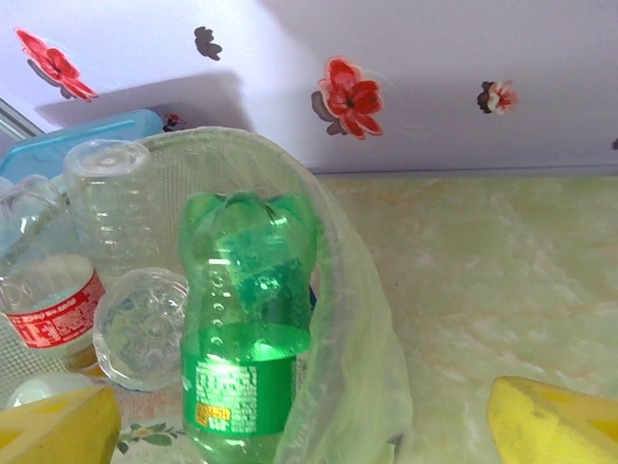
Query: Alignment to the green bottle at x=247, y=247, two components please: lateral and vertical. (in inches) Just the number. Use signs: + is right and down.
Result: -0.8, -0.1
Query: Forward gap along the tool axis between gripper tips and the green bottle at x=247, y=247? (in inches) Just the number.
Result: 3.1
